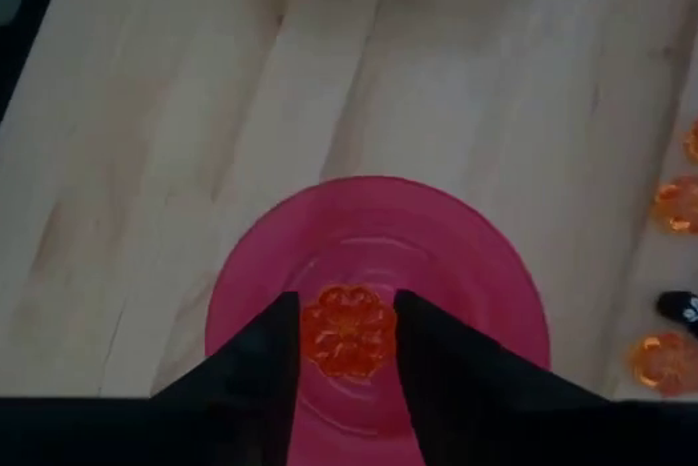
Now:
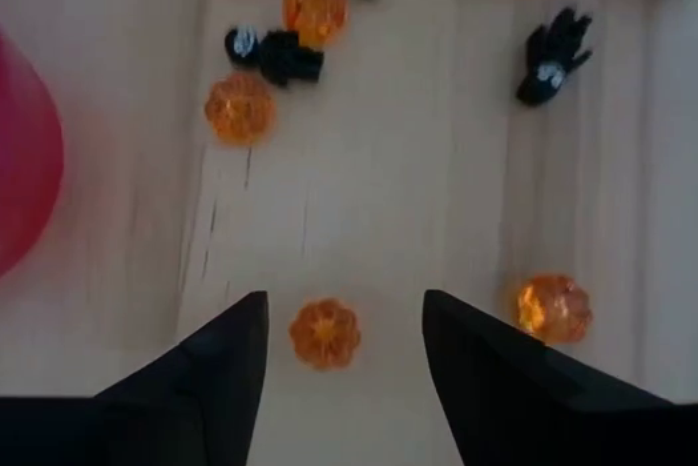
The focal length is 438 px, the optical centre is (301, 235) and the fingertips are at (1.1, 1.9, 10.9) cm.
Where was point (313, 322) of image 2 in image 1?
out of view
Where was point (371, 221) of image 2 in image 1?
out of view
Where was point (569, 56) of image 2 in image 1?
out of view
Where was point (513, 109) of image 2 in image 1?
out of view
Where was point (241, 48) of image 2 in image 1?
[692, 314]
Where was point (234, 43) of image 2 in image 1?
[686, 309]
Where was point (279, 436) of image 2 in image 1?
out of view
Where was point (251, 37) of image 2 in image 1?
out of view
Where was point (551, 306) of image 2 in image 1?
out of view
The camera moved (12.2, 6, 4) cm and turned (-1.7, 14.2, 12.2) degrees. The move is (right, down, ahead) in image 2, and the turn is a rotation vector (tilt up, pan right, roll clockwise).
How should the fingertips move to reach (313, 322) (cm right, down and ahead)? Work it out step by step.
In image 1: out of view, so can't triangulate
Depth: about 15.0 cm
Right of the camera = (x - centre x) * depth / focal length = (313 - 301) * 15.0 / 438 = 0.4 cm
Down from the camera = (y - centre y) * depth / focal length = (322 - 235) * 15.0 / 438 = 3.0 cm
Offset = (right, down, depth) - fingertips = (0.4, 3.0, 15.0) - (1.1, 1.9, 10.9) = (-0.7, 1.1, 4.1) cm
Between the fingers? no
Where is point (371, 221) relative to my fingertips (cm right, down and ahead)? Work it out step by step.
In image 1: out of view, so can't triangulate
Depth: about 15.5 cm
Right of the camera = (x - centre x) * depth / focal length = (371 - 301) * 15.5 / 438 = 2.5 cm
Down from the camera = (y - centre y) * depth / focal length = (221 - 235) * 15.5 / 438 = -0.5 cm
Offset = (right, down, depth) - fingertips = (2.5, -0.5, 15.5) - (1.1, 1.9, 10.9) = (1.4, -2.4, 4.6) cm
Between the fingers? no
